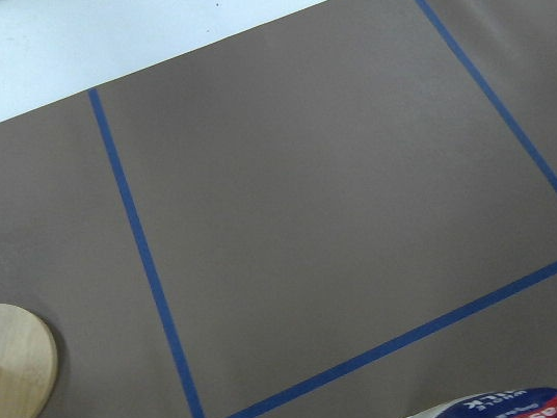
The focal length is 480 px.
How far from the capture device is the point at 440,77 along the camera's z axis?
21.11 inches

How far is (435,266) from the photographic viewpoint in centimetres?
44.7

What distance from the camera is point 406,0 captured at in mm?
587

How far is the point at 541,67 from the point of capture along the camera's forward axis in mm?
533

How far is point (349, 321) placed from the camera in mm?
431

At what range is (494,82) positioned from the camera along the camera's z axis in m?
0.529

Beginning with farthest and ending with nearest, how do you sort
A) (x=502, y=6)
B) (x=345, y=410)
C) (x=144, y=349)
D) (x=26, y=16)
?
(x=26, y=16)
(x=502, y=6)
(x=144, y=349)
(x=345, y=410)

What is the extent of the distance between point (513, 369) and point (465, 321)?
55mm

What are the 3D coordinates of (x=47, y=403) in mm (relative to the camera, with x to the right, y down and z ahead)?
(-200, 169, 419)

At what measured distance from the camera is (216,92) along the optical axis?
0.548m

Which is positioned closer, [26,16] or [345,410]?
[345,410]

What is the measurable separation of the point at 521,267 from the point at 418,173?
133 millimetres

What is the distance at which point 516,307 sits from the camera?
16.76 inches

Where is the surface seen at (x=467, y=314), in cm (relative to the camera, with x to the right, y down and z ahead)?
(17.0, 9.5, 42.6)

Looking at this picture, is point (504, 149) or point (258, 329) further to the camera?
point (504, 149)

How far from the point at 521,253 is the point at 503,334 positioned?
0.081 m

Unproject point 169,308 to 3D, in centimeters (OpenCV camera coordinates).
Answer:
(-10.0, 9.2, 44.8)

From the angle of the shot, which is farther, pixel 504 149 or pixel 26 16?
pixel 26 16

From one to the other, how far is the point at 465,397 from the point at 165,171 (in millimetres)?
357

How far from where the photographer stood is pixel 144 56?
2.212ft

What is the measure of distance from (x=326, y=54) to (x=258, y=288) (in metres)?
0.284

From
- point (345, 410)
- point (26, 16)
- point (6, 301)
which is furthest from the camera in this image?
point (26, 16)

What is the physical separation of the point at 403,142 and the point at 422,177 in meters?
0.044
